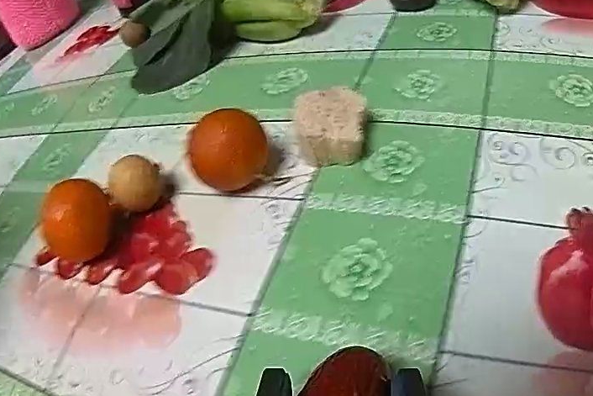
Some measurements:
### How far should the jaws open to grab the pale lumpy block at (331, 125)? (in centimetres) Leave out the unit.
2.7

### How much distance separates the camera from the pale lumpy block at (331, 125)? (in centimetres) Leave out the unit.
18.4

